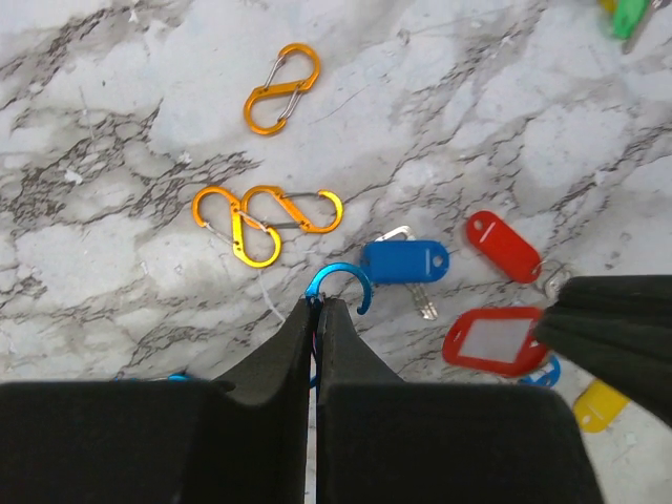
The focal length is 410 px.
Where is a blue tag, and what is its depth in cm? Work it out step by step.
Pixel: (395, 261)
Edges: (360, 262), (448, 262)
Span in pixels = 448 − 360 = 88 px
Physical span ≈ 4.7 cm
Distance = focal length × physical span ÷ span in pixels = 410 × 4.7 ÷ 88 = 21.9 cm
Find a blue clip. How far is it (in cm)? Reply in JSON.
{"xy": [551, 378], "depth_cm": 22.1}
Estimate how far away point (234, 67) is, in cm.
21.0
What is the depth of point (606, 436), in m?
0.23
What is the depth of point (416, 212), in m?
0.22
